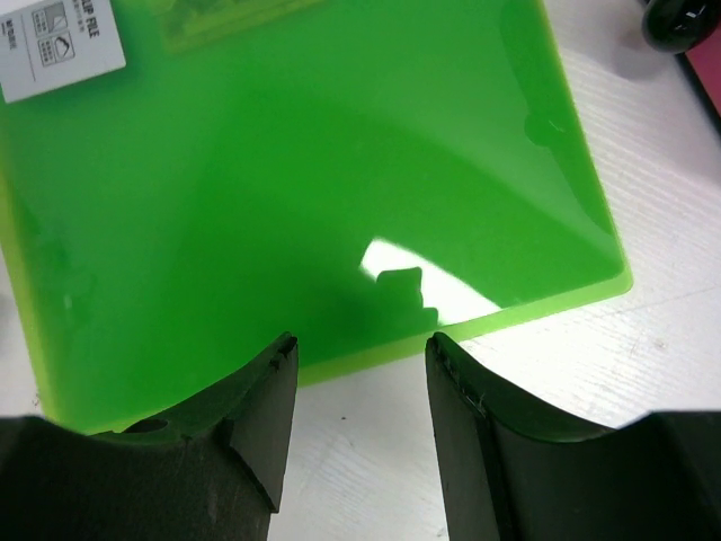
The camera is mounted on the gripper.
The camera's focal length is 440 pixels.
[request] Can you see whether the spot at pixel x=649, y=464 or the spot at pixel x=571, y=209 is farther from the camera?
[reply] The spot at pixel x=571, y=209 is deeper.
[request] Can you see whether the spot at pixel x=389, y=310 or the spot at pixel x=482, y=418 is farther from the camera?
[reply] The spot at pixel x=389, y=310 is deeper.
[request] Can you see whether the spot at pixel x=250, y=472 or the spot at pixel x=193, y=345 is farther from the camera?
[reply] The spot at pixel x=193, y=345 is deeper.
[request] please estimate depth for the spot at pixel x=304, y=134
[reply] Approximately 23.8 cm.
